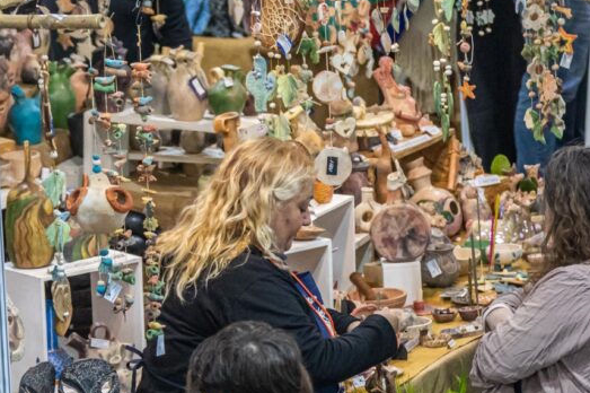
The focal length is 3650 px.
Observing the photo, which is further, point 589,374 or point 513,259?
point 513,259

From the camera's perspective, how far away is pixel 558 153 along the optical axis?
7.29 metres

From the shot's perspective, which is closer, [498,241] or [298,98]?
[298,98]

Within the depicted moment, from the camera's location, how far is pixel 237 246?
7.34m

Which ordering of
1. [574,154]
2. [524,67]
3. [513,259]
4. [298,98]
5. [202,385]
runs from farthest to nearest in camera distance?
1. [524,67]
2. [513,259]
3. [298,98]
4. [574,154]
5. [202,385]

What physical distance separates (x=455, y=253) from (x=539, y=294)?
404 centimetres

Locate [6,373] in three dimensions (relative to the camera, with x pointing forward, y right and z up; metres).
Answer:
(6.37, -0.50, -0.31)

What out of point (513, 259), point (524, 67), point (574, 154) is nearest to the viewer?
point (574, 154)

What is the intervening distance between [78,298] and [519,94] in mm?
4110

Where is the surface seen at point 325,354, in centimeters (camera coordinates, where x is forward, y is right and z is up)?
(738, 6, -32)

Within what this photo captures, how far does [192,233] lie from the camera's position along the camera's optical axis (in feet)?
24.6

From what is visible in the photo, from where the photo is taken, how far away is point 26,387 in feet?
24.0

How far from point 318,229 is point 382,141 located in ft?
4.24

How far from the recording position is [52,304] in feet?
26.8

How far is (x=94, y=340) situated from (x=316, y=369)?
102 cm

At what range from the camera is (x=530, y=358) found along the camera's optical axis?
23.7 feet

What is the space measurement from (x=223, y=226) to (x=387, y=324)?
1.54ft

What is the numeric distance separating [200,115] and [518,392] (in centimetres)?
300

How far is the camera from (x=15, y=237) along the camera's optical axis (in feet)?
27.6

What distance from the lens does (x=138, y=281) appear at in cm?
860

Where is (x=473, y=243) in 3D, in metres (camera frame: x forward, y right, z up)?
(10.79, 0.53, -0.14)

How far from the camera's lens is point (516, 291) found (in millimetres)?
7736

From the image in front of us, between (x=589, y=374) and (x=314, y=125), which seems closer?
(x=589, y=374)
